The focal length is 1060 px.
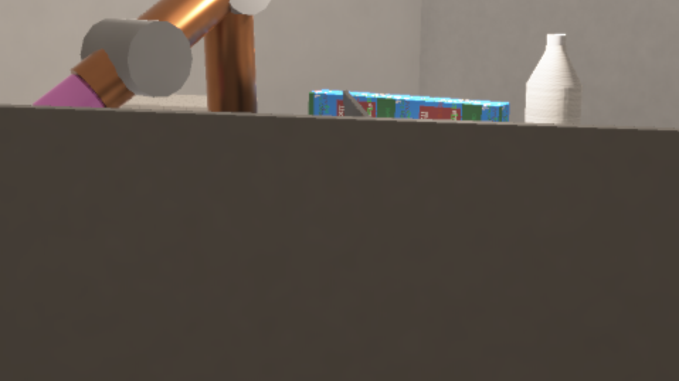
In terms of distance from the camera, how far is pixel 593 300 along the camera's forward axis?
896 mm

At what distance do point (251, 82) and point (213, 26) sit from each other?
112 millimetres

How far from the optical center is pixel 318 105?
1676 millimetres

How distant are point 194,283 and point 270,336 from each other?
79 millimetres

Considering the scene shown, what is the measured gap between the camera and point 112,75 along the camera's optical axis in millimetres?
1255

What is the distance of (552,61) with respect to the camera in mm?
1615

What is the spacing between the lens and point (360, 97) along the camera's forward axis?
1639mm

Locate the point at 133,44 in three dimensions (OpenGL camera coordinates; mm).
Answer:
(-235, 168, -1235)

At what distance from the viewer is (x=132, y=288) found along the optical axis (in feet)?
3.083

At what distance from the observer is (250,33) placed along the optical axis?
4.800 ft

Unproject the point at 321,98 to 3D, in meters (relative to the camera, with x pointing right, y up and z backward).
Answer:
(-0.029, 0.145, -1.672)

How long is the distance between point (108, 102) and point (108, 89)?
0.016m

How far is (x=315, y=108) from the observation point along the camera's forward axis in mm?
1679

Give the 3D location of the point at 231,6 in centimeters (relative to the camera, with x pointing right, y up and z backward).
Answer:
(-14.2, 24.5, -141.4)

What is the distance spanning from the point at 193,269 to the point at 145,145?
4.53 inches

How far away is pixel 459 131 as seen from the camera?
882 mm

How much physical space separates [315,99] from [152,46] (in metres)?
0.461

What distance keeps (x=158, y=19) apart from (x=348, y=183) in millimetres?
506
